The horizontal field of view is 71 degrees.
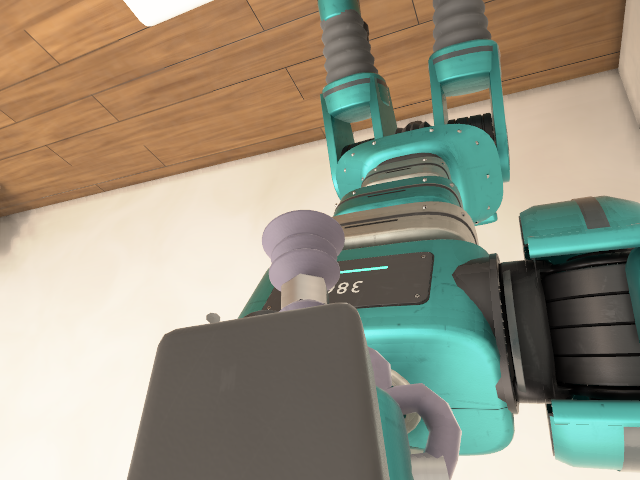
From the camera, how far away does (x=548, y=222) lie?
294 millimetres

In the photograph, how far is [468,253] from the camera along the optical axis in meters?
0.36

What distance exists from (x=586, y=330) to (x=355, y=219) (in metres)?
0.24

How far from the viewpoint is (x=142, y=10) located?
0.44 metres

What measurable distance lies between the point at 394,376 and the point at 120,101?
1.71 m

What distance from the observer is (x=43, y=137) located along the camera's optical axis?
192.7 cm

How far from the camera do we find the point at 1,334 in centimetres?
195.1

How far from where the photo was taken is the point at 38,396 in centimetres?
164.9

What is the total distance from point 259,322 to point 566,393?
1.047ft

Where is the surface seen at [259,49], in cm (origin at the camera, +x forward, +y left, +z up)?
(144.0, 19.4, 61.1)

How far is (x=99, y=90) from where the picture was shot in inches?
65.52

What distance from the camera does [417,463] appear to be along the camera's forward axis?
0.08m

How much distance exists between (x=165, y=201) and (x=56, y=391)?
0.84 meters

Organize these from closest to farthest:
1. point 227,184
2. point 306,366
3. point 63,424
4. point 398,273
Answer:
point 306,366, point 398,273, point 63,424, point 227,184

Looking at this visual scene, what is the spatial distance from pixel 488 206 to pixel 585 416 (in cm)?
44.9

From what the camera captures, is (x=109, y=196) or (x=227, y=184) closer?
(x=227, y=184)

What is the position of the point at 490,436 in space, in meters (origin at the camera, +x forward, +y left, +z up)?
(0.336, -0.128, -0.147)

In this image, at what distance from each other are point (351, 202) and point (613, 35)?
1.21 m

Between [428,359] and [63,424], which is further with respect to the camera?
[63,424]

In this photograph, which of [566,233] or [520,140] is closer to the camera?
[566,233]

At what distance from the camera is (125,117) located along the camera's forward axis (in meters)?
1.77

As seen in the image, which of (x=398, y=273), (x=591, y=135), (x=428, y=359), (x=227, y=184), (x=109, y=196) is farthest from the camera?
(x=109, y=196)

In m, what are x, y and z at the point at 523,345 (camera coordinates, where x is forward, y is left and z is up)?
(0.318, -0.144, -0.075)
